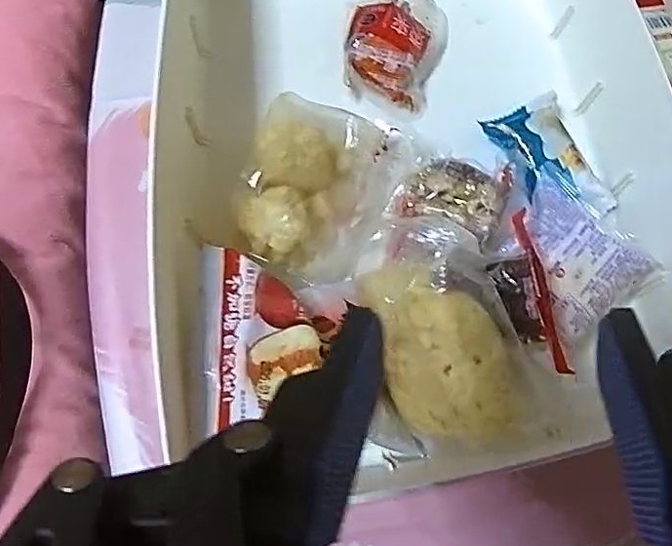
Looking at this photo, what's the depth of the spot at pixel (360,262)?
About 31.0 cm.
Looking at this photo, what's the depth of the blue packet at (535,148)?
About 30.8 cm.
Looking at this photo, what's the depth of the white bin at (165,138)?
About 24.8 cm.
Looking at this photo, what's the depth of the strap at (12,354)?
About 39.9 cm.
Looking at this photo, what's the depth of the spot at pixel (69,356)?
About 43.2 cm.
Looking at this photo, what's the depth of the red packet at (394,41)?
About 32.0 cm.
